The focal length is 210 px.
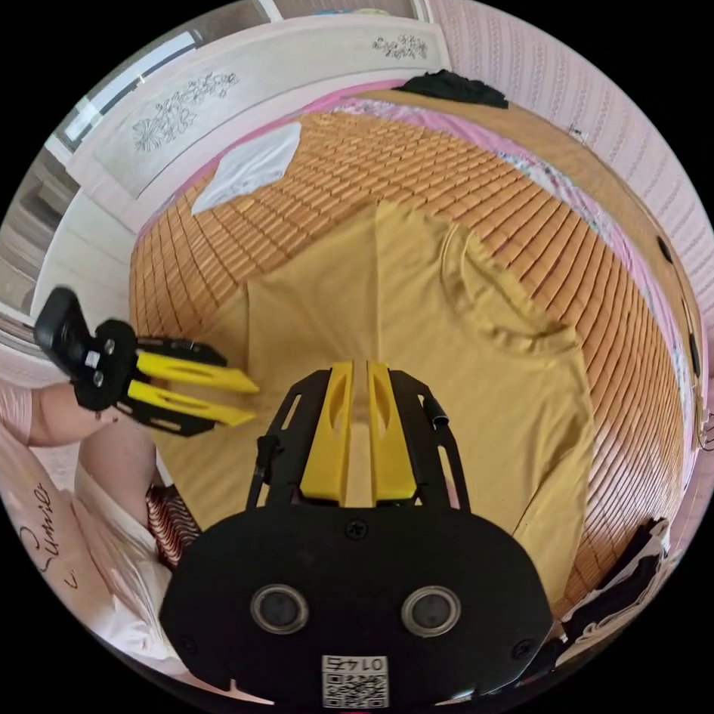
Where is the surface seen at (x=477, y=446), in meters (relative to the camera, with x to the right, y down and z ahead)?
(0.117, 0.087, 0.175)

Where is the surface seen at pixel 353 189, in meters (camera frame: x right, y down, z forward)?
(-0.005, -0.255, 0.264)

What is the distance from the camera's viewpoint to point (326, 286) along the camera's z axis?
0.232 metres

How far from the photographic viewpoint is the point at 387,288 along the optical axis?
0.726ft

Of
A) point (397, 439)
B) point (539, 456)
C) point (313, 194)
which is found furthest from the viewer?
point (313, 194)

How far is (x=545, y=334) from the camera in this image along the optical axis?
18.3 cm

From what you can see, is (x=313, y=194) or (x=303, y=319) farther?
(x=313, y=194)

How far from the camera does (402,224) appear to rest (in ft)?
0.777

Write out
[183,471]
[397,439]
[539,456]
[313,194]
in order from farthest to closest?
[313,194]
[183,471]
[539,456]
[397,439]

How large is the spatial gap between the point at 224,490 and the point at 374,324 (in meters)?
0.264

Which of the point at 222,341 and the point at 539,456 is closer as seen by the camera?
the point at 539,456

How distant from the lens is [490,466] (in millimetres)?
168

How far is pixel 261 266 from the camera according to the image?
0.255 m

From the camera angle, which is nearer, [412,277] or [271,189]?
[412,277]

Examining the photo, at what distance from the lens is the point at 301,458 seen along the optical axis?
0.066 m

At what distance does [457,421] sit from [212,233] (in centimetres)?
47.9

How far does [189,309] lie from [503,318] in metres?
0.424

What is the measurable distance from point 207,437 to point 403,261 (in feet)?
1.045

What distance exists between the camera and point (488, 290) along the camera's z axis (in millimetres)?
204

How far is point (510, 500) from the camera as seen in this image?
0.155m

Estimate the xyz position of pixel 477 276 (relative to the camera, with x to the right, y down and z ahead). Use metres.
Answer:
(0.138, -0.092, 0.209)

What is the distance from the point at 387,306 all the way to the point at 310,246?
0.435 feet

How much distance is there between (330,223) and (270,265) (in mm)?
99
